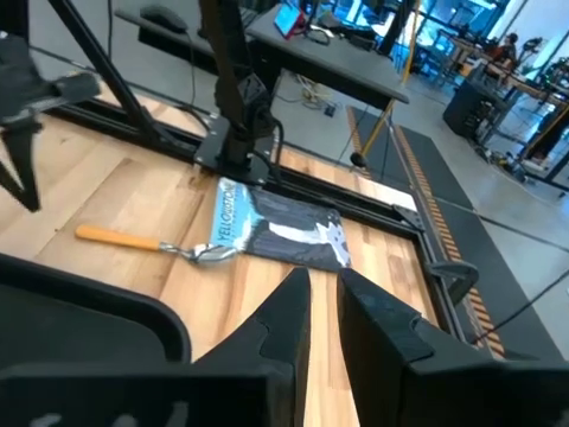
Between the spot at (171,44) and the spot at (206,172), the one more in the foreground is the spot at (206,172).
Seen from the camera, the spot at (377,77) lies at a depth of 106.5 cm.
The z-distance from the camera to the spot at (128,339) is 38.0 cm.
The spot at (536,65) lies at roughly 447.5 cm from the camera.
